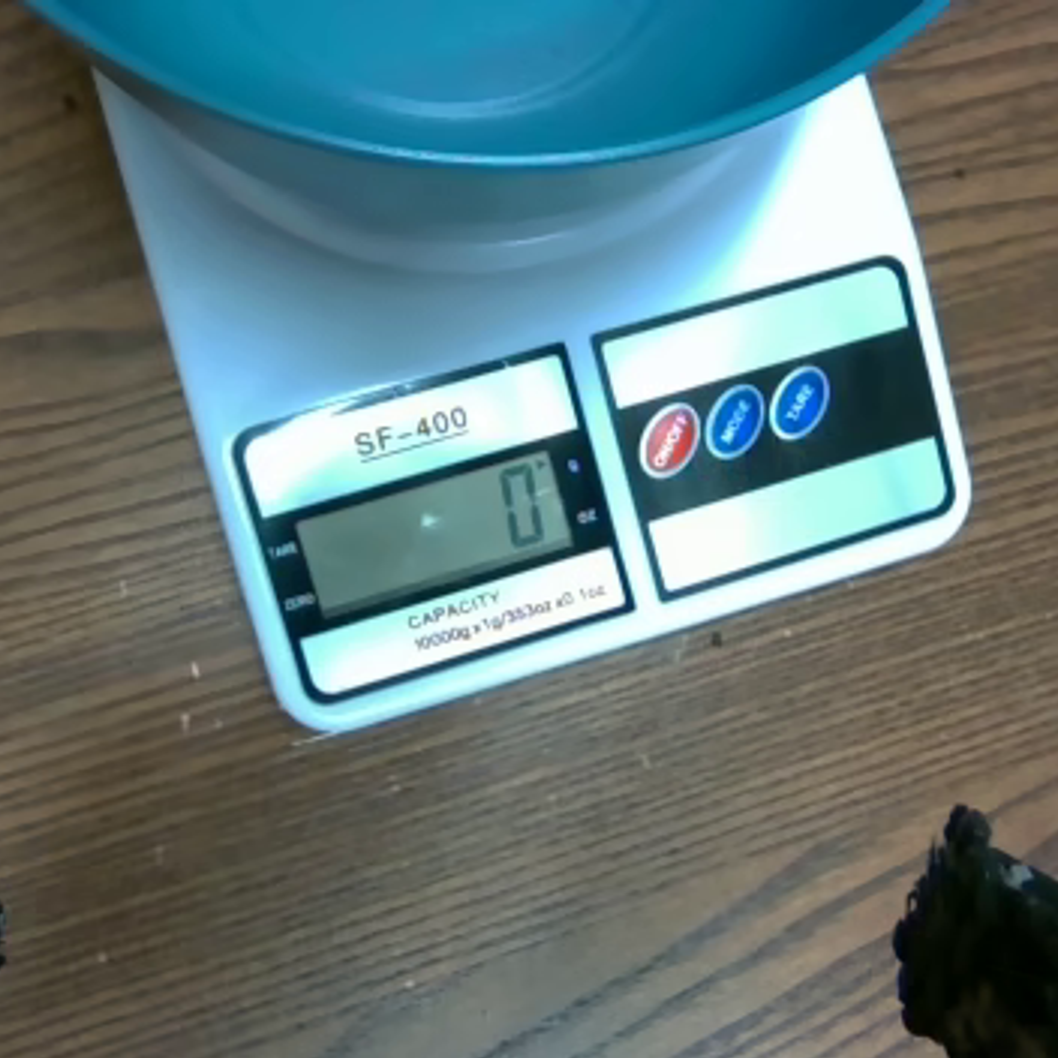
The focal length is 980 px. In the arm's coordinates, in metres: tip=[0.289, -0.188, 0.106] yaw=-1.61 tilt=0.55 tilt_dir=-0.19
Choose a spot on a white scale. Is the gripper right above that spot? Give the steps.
White scale: pixel (551, 455)
Where the gripper would land: (414, 745)
Error right in the image ≈ 0.025 m
Error up in the image ≈ 0.060 m
Image right, in the arm's axes = (cos(yaw), sin(yaw)) = (cos(-1.61), sin(-1.61)) = (-0.039, -0.999)
Image up, in the arm's axes = (-sin(yaw), cos(yaw)) = (0.999, -0.039)
Move = error right × image right + error up × image up = 0.025 × (-0.039, -0.999) + 0.060 × (0.999, -0.039) = (0.059, -0.027) m
New position = tip + move = (0.289, -0.188) + (0.059, -0.027) = (0.348, -0.215) m
Distance to move = √(0.059² + (-0.027)²) = 0.065 m
Lined up (within 0.02 m)? 0.065 ≥ 0.02, so no
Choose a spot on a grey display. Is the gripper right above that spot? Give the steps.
Grey display: pixel (479, 521)
Where the gripper would land: (414, 745)
Error right in the image ≈ 0.011 m
Error up in the image ≈ 0.046 m
Image right, in the arm's axes = (cos(yaw), sin(yaw)) = (cos(-1.61), sin(-1.61)) = (-0.039, -0.999)
Image up, in the arm's axes = (-sin(yaw), cos(yaw)) = (0.999, -0.039)
Move = error right × image right + error up × image up = 0.011 × (-0.039, -0.999) + 0.046 × (0.999, -0.039) = (0.046, -0.013) m
New position = tip + move = (0.289, -0.188) + (0.046, -0.013) = (0.335, -0.201) m
Distance to move = √(0.046² + (-0.013)²) = 0.048 m
Lined up (within 0.02 m)? 0.048 ≥ 0.02, so no
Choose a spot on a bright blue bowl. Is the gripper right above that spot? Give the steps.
Bright blue bowl: pixel (512, 85)
Where the gripper would land: (414, 745)
Error right in the image ≈ 0.015 m
Error up in the image ≈ 0.132 m
Image right, in the arm's axes = (cos(yaw), sin(yaw)) = (cos(-1.61), sin(-1.61)) = (-0.039, -0.999)
Image up, in the arm's axes = (-sin(yaw), cos(yaw)) = (0.999, -0.039)
Move = error right × image right + error up × image up = 0.015 × (-0.039, -0.999) + 0.132 × (0.999, -0.039) = (0.131, -0.020) m
New position = tip + move = (0.289, -0.188) + (0.131, -0.020) = (0.420, -0.208) m
Distance to move = √(0.131² + (-0.020)²) = 0.133 m
Lined up (within 0.02 m)? 0.133 ≥ 0.02, so no
